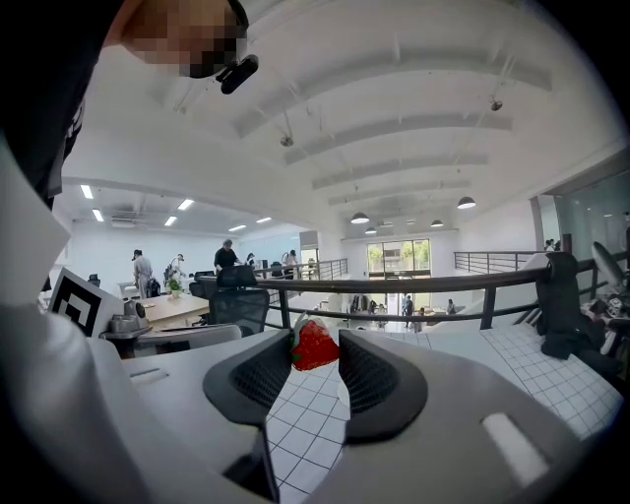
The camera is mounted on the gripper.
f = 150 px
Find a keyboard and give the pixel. keyboard not found
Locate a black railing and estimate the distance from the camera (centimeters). (433, 284), 66 centimeters
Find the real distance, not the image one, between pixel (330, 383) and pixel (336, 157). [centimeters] 422 centimeters
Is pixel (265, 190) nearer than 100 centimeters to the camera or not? no
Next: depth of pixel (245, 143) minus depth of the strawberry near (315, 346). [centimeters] 230 centimeters
